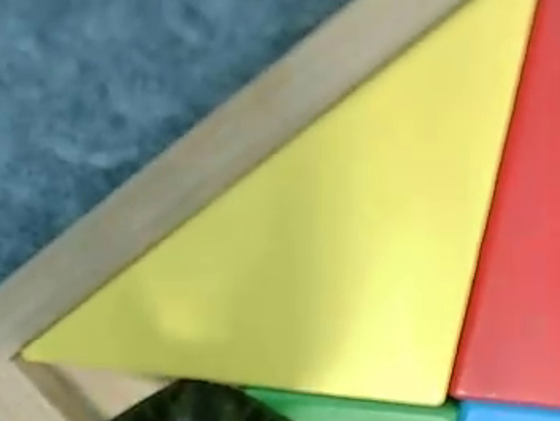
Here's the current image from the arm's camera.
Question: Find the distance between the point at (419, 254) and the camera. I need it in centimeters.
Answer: 11.0 cm

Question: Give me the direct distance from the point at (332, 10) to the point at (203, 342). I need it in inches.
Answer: 2.2 in

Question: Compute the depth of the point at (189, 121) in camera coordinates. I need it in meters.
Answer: 0.114 m

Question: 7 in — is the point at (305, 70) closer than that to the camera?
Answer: Yes

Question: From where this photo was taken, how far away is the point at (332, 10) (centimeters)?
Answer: 11.1 cm

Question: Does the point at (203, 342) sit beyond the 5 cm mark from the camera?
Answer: Yes

